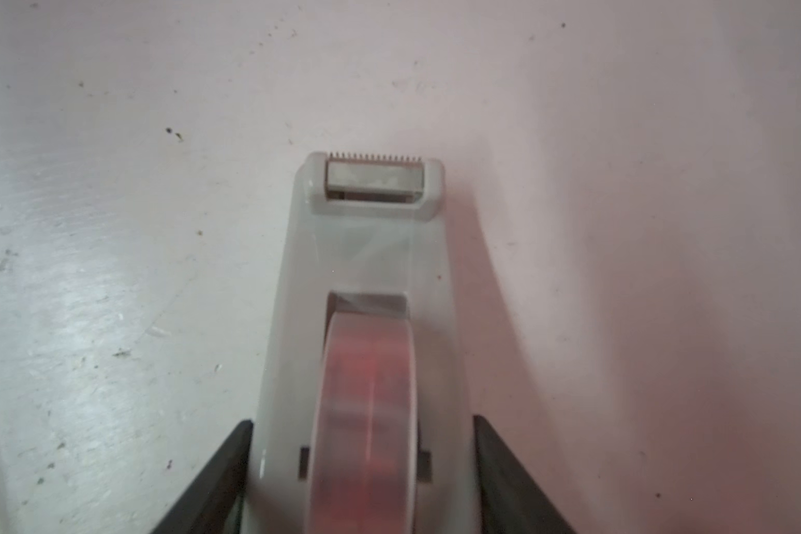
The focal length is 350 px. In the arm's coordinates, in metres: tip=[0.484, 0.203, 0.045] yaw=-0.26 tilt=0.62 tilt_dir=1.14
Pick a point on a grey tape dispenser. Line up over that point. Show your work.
Grey tape dispenser: at (363, 253)
Going straight down, the gripper lands at: (359, 403)
Offset right in the image ≈ -0.002 m
Offset up in the image ≈ 0.048 m
Image right, in the arm's axes = (cos(yaw), sin(yaw)) = (cos(-0.26), sin(-0.26)) = (0.966, -0.257)
Image up, in the arm's axes = (-sin(yaw), cos(yaw)) = (0.257, 0.966)
Move = offset right · image right + offset up · image up = -0.002 · (0.966, -0.257) + 0.048 · (0.257, 0.966) = (0.010, 0.047) m
New position = tip + move = (0.484, 0.203) + (0.010, 0.047) = (0.494, 0.250) m
Distance to move = √(0.010² + 0.047²) = 0.048 m
Lined up before the move (within 0.02 m)? 0.048 ≥ 0.02, so no
